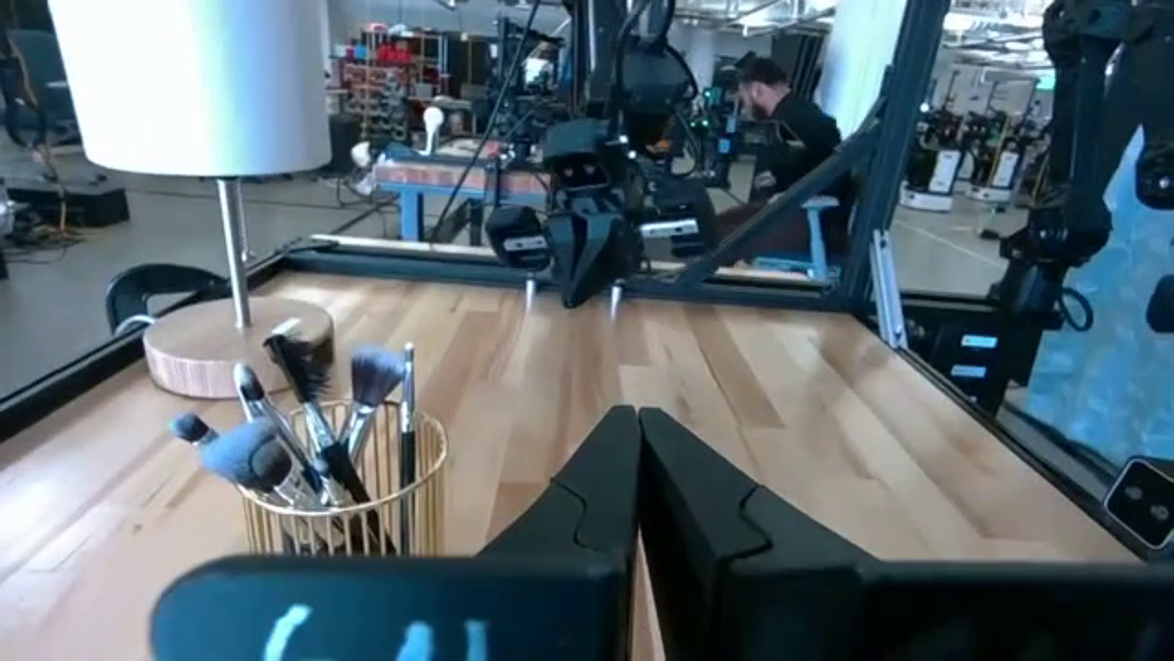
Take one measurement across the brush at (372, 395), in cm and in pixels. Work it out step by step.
Physical span: about 4.0 cm
Edge pixels: (365, 441), (380, 348)
Span in the image = sqrt((380 - 365)^2 + (441 - 348)^2) = 94 px
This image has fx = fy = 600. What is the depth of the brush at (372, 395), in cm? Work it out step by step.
Distance = focal length * physical span / span in the image = 600 * 4.0 / 94 = 25.5 cm
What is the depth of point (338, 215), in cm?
312.4
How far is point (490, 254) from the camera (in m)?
0.854
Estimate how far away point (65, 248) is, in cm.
322.6
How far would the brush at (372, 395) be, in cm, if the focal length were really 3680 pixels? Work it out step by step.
Distance = focal length * physical span / span in the image = 3680 * 4.0 / 94 = 156.6 cm
